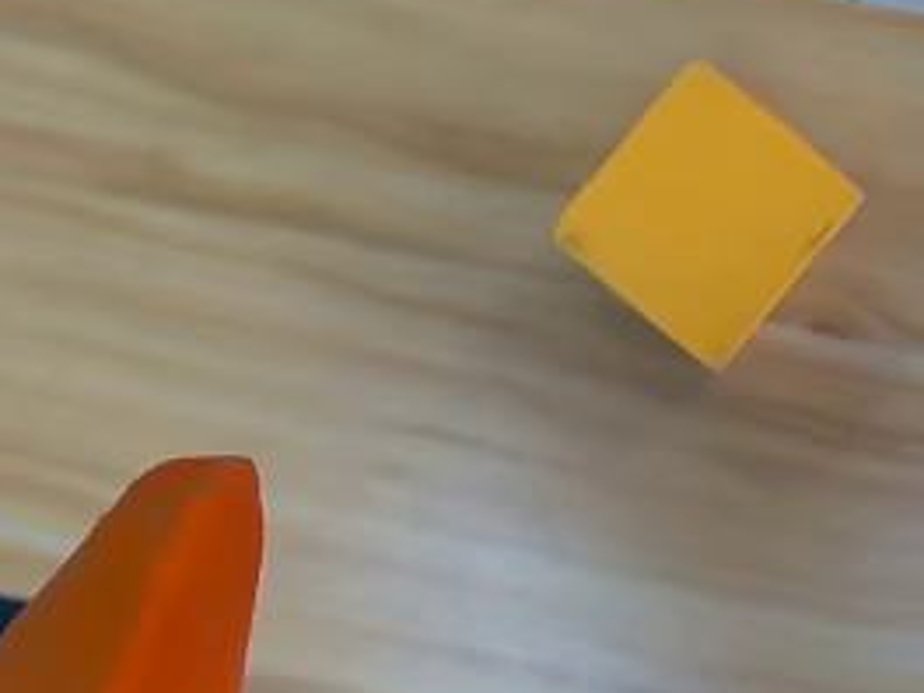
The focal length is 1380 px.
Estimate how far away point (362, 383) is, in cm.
28.2
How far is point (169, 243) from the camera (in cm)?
28.4
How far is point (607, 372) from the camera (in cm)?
27.8
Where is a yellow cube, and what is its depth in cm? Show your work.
Location: (701, 215)
Opposite edges: (631, 304), (782, 124)
Span in pixels = sqrt((782 - 631)**2 + (304 - 124)**2) = 235 px
Real span ~ 4.0 cm
Distance = focal length * real span / span in pixels = 1380 * 4.0 / 235 = 23.5 cm
